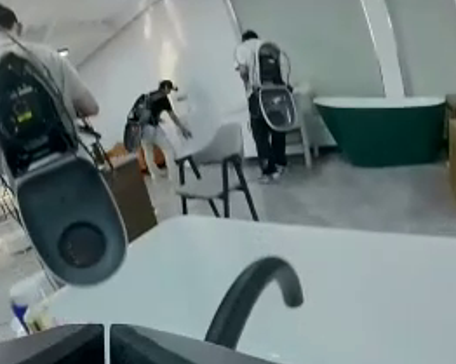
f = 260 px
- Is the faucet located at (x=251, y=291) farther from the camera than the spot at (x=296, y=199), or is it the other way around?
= spot at (x=296, y=199)
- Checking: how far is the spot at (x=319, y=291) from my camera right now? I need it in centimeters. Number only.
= 75
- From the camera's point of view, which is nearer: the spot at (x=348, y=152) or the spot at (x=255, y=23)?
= spot at (x=348, y=152)
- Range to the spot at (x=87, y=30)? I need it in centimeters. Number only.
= 359
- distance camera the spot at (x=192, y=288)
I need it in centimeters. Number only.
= 96
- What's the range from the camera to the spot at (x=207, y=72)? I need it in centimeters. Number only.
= 365
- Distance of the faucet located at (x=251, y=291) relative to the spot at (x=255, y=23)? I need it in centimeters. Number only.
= 368
